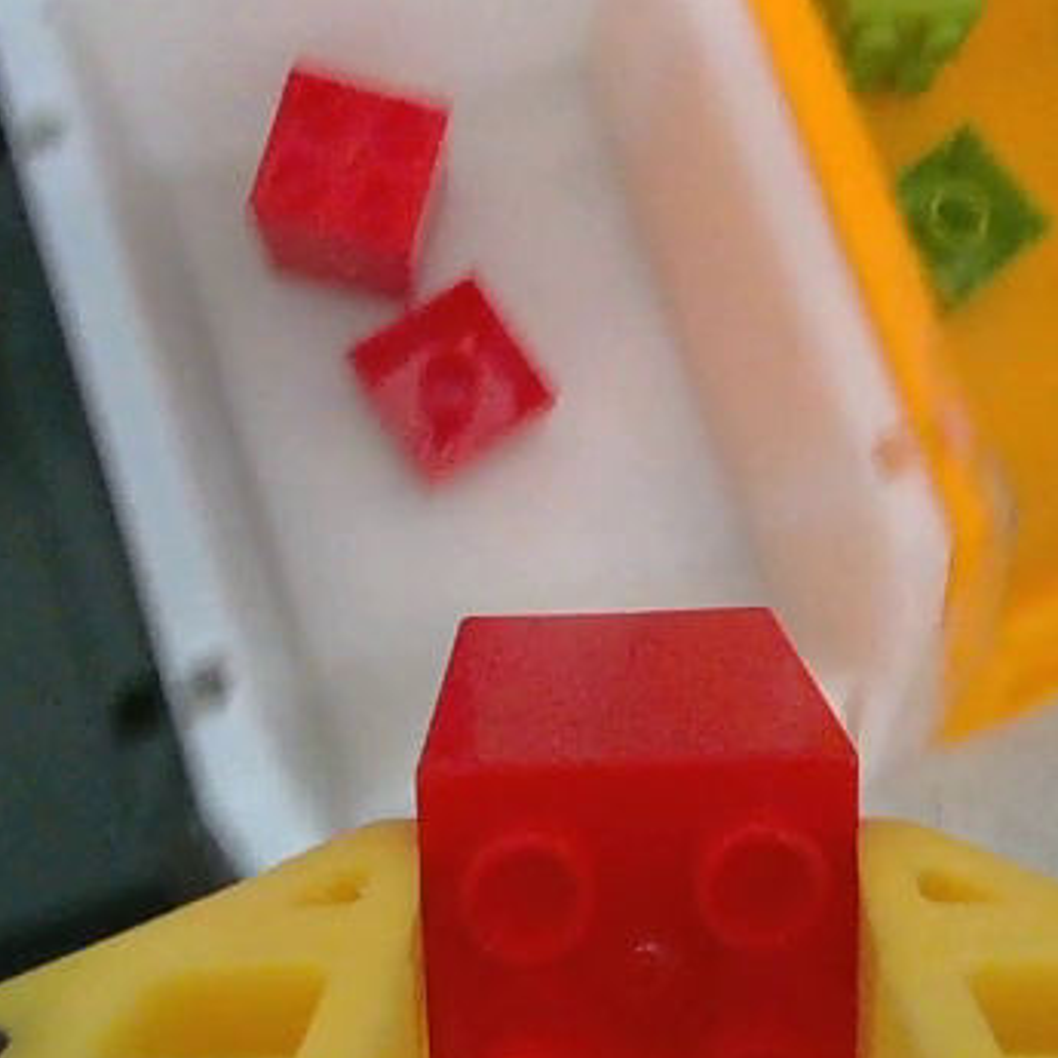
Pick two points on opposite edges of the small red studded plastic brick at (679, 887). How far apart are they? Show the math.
Physical size ≈ 2.9 cm
Edges: (418, 896), (856, 882)
Size in pixels = √((856 - 418)² + (896 - 882)²) = 438 px
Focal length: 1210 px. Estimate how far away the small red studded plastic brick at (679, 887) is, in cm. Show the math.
Depth = focal length × physical size / size in pixels = 1210 × 2.9 / 438 = 8.0 cm
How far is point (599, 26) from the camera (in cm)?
25.5
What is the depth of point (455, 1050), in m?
0.078
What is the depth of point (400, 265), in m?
0.238
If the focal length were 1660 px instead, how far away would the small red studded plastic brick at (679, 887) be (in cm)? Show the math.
Depth = focal length × physical size / size in pixels = 1660 × 2.9 / 438 = 11.0 cm
